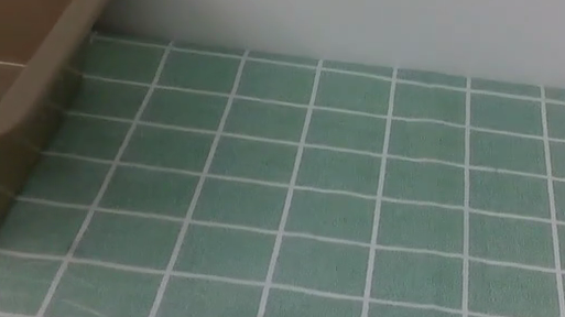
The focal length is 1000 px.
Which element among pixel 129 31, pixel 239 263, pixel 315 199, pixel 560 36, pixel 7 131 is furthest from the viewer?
pixel 129 31

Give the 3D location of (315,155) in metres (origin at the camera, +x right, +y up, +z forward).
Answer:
(0.019, 0.002, 0.575)

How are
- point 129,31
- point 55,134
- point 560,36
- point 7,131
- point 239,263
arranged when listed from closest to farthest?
1. point 7,131
2. point 239,263
3. point 55,134
4. point 560,36
5. point 129,31

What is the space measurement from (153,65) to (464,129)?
0.653 ft

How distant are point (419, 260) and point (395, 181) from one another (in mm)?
67

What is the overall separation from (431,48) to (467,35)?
0.025 metres

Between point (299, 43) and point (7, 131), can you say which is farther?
point (299, 43)

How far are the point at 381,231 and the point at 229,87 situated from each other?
0.157m

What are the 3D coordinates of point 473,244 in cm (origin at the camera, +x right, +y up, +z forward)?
(10.0, -4.6, 51.8)

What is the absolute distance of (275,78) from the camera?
2.090 feet

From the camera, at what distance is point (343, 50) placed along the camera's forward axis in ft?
2.155

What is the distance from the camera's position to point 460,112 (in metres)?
0.618

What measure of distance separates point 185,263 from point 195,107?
137 mm

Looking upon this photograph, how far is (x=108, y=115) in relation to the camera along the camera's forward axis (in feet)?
1.952

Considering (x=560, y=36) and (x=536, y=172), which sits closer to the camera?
(x=536, y=172)

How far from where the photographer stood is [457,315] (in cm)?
47.6

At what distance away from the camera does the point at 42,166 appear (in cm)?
55.2

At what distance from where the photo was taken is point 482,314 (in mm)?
476

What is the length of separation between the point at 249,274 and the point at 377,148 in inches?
5.27

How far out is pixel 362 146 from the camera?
0.584 m

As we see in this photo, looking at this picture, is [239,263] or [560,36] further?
[560,36]

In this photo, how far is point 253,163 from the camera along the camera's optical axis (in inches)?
22.30

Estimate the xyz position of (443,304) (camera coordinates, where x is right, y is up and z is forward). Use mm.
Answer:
(78, -71, 481)
